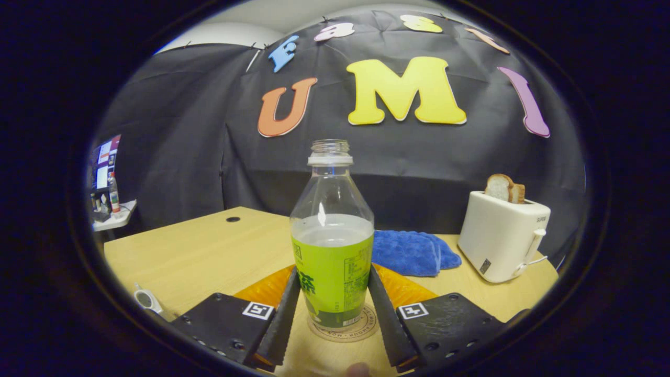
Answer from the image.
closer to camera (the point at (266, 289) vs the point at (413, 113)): the point at (266, 289)
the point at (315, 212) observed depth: 10.4 cm
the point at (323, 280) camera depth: 9.9 cm
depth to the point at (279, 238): 42.6 cm
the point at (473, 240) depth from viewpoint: 25.6 cm
